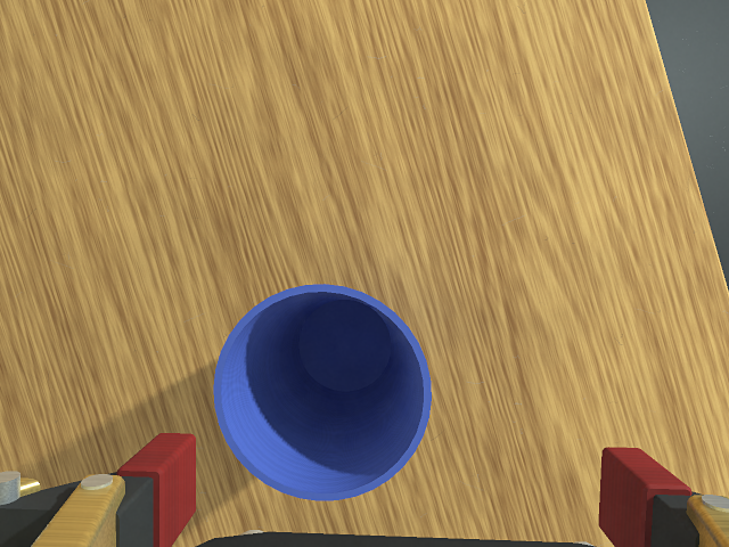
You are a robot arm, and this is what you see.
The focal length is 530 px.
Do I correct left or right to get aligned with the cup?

Left.

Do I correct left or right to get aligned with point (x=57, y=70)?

Left.

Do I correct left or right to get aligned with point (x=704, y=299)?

Right.

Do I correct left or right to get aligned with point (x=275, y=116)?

Left.

